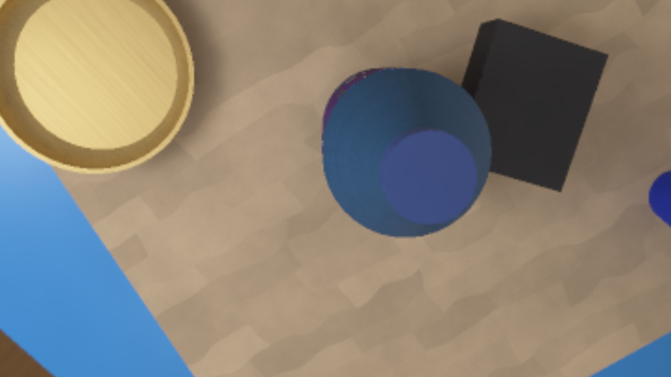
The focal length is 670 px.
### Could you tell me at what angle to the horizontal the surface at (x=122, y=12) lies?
0 degrees

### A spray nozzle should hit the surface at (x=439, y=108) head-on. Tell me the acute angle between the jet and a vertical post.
60 degrees

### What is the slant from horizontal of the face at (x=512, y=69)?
0 degrees

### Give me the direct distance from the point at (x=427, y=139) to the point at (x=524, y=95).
163 millimetres

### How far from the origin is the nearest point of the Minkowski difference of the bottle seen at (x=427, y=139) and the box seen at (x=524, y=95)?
5 millimetres

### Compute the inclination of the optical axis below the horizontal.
80 degrees

